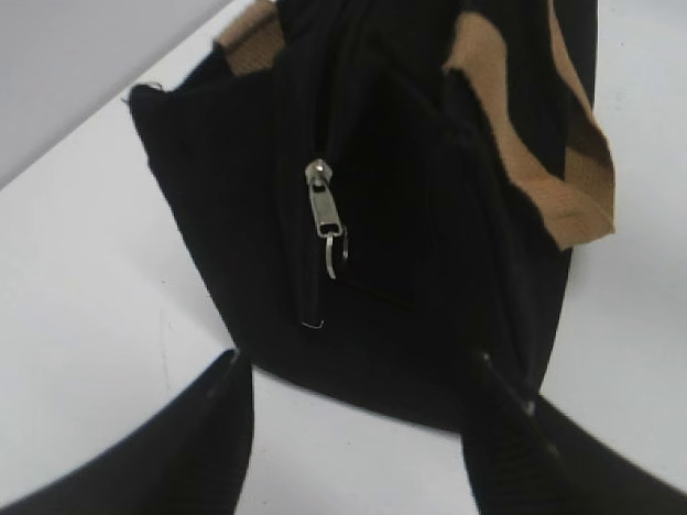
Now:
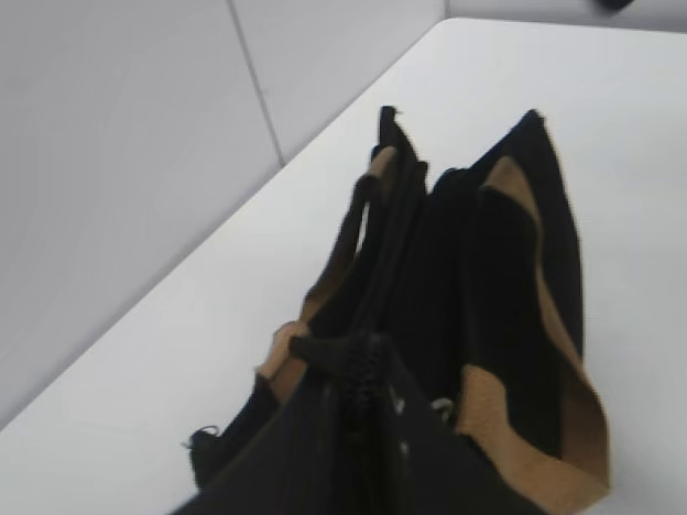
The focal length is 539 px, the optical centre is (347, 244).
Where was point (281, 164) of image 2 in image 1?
out of view
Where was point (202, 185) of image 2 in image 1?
out of view
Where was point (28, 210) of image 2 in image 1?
out of view
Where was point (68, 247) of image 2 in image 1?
out of view
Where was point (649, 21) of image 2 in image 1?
out of view
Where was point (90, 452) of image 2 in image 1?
out of view
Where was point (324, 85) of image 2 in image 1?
out of view
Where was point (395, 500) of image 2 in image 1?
on the gripper
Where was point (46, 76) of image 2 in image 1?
out of view
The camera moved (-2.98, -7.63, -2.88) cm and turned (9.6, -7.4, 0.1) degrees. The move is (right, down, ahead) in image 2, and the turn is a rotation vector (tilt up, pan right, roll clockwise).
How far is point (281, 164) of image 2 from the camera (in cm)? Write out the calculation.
Match in image 1: out of view, so can't triangulate
Estimated depth: about 59.4 cm
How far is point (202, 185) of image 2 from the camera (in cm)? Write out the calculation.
Match in image 1: out of view, so can't triangulate
Estimated depth: about 51.8 cm
